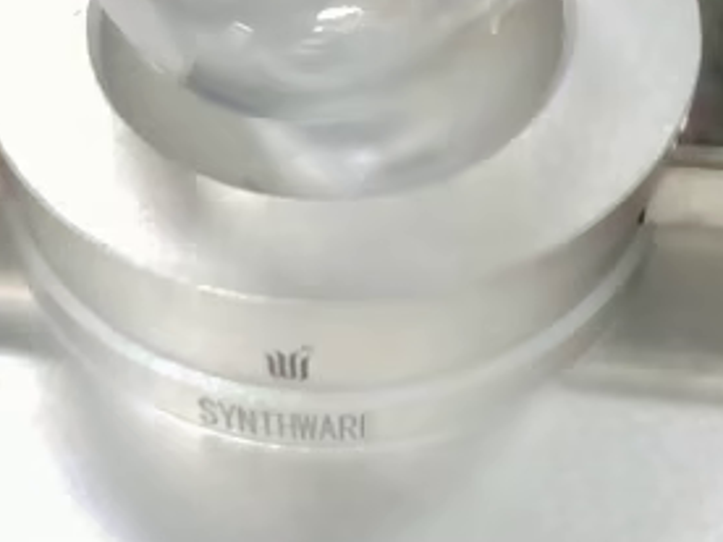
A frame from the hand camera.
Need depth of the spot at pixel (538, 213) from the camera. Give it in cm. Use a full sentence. Looking through the camera, the spot at pixel (538, 213) is about 16.1 cm away.
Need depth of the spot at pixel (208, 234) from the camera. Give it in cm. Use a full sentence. Looking through the camera, the spot at pixel (208, 234) is about 15.9 cm away.
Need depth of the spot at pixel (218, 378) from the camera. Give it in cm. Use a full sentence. Looking through the camera, the spot at pixel (218, 378) is about 16.6 cm away.
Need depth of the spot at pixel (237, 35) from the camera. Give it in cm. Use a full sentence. Looking through the camera, the spot at pixel (237, 35) is about 15.6 cm away.
